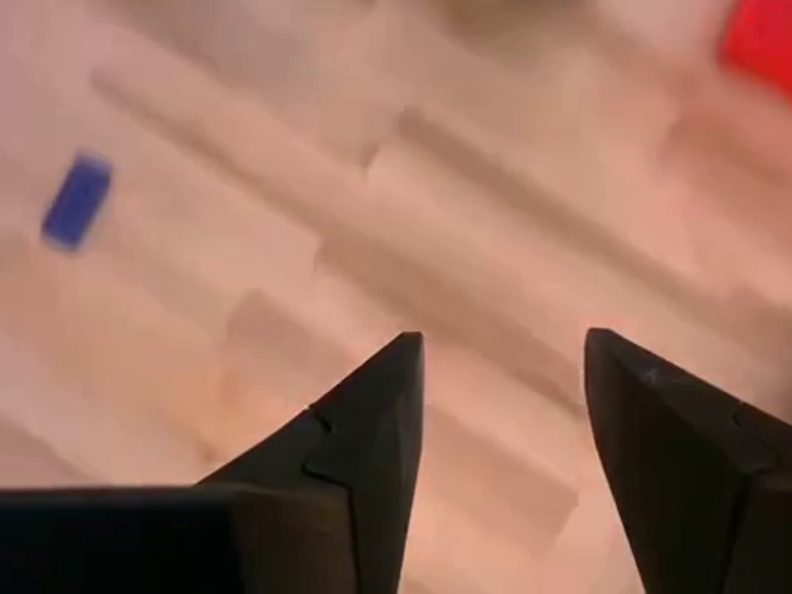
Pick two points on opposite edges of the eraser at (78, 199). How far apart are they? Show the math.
Actual span ≈ 5.2 cm
Endpoints: (56, 243), (99, 159)
Span in the image = √((99 − 56)² + (243 − 159)²) = 94 px
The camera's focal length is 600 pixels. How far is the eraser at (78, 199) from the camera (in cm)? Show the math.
Distance = focal length × actual span / span in the image = 600 × 5.2 / 94 = 33.2 cm
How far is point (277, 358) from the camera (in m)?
0.328
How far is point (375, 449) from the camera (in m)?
0.067
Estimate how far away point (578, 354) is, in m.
0.329
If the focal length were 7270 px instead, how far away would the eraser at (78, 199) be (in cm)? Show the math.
Distance = focal length × actual span / span in the image = 7270 × 5.2 / 94 = 402.2 cm
